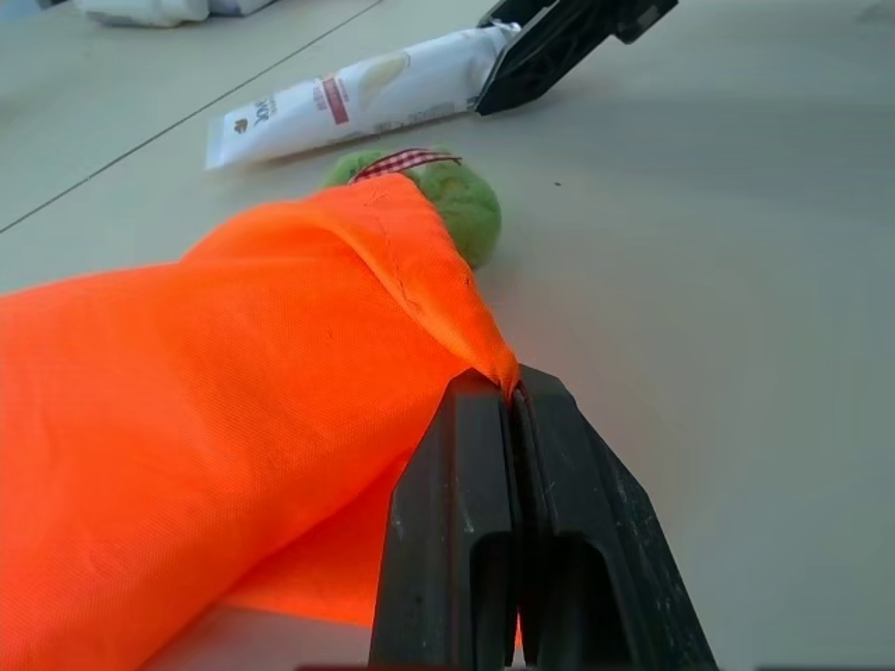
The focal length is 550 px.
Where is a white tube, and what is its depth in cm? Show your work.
Position in the image: (434, 80)
Edge pixels: (209, 143), (496, 61)
Apparent span = √((496 − 209)² + (143 − 61)²) = 298 px
Actual span ≈ 14.7 cm
Distance = focal length × actual span / apparent span = 550 × 14.7 / 298 = 27.1 cm
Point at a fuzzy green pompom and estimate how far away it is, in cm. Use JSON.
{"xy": [467, 206], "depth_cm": 18.5}
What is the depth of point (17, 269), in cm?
23.0
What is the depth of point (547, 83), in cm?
26.7
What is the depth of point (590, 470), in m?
0.067
